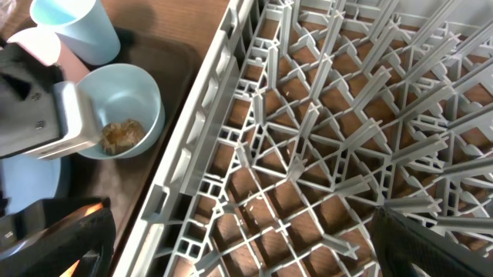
Would turning the camera left swing it away from or toward the light blue cup at column 93, row 47?
=> Toward
If someone wants the gripper to touch the pink cup at column 36, row 39, which way, right or left, should they move it in the camera's view?
=> Left
